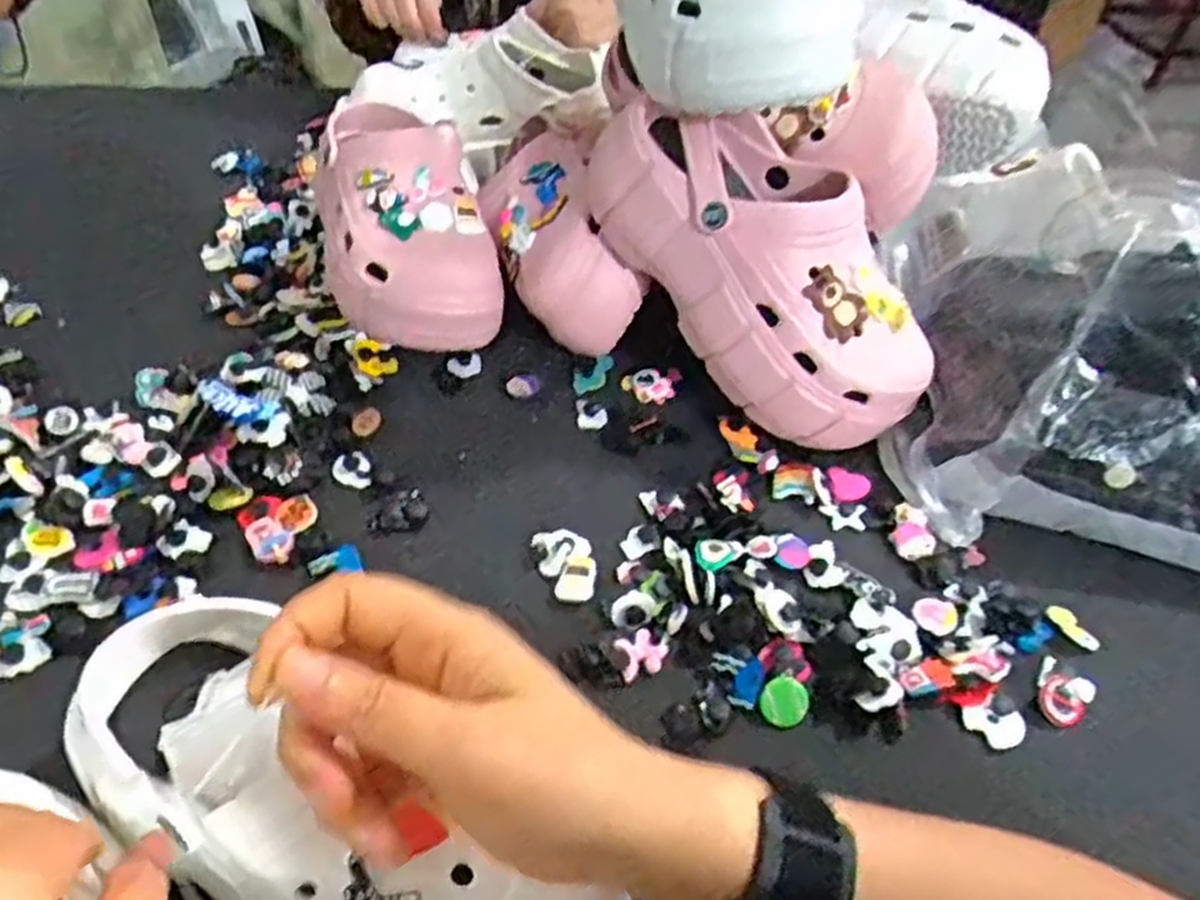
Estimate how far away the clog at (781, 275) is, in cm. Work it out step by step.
Edges: (639, 99), (895, 423)
Actual size ≈ 26.2 cm
Size in pixels = √((895 − 639)² + (423 − 99)²) = 413 px
Focal length ≈ 850 px
Distance from the camera = focal length × actual size ÷ size in pixels = 850 × 26.2 ÷ 413 = 53.9 cm
